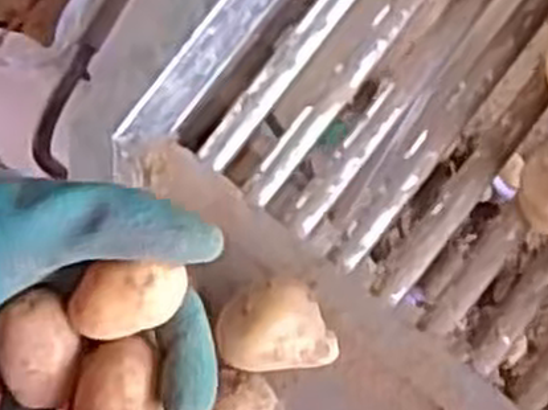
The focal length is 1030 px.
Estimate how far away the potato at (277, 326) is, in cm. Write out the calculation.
Edges: (215, 335), (336, 336)
Physical size ≈ 6.1 cm
Apparent size = √((336 - 215)² + (336 - 335)²) = 121 px
Distance = focal length × physical size / apparent size = 1030 × 6.1 / 121 = 51.9 cm
